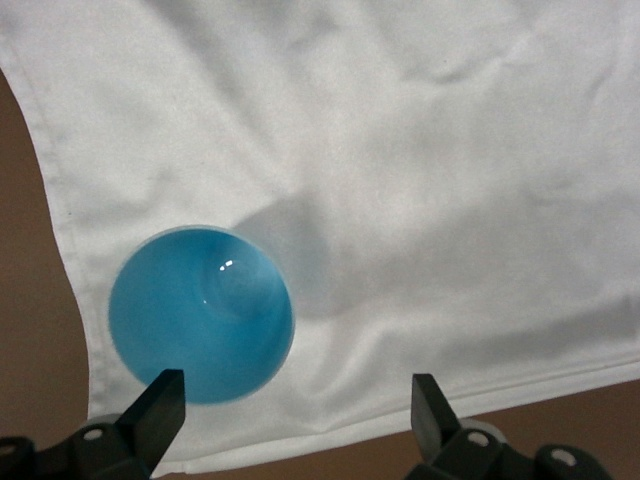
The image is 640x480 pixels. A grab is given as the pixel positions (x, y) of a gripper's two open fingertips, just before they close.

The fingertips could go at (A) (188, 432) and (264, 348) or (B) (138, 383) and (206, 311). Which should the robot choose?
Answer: B

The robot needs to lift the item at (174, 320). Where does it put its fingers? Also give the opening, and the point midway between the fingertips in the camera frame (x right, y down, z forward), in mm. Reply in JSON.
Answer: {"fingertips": [[142, 396], [216, 310]], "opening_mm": 58, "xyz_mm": [-70, 54, 188]}

